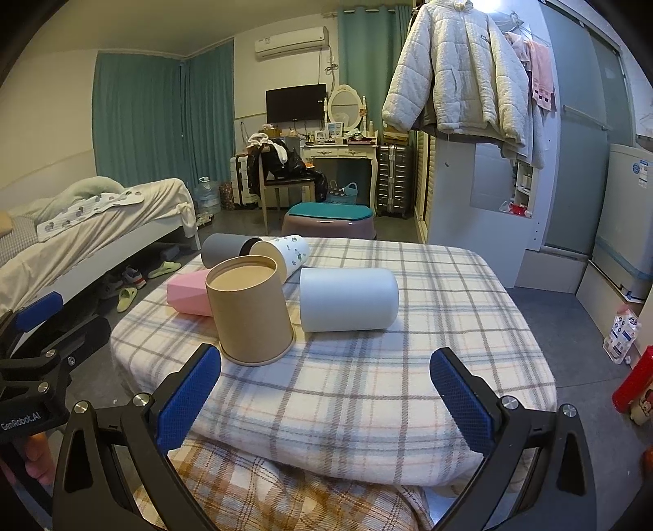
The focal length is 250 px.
> Is the spot at (389,368) less than 10 centimetres out from the lens?
no
> Depth order question: does the spot at (223,326) come after the spot at (437,159) going away from the camera?
no
> What's the depth to the spot at (447,218)? Measure in centimeters.
about 115.8 centimetres
> Could you tell me how far apart the spot at (414,219) and the spot at (223,326) really are? Measure in centimeters.
about 238.7 centimetres
> Would you say the spot at (414,219) is behind the spot at (503,271), depth-wise, from the camera's view?
yes
> Give an estimate of the distance between the spot at (437,159) and the spot at (358,72). Measure in centimeters.
about 194.0 centimetres
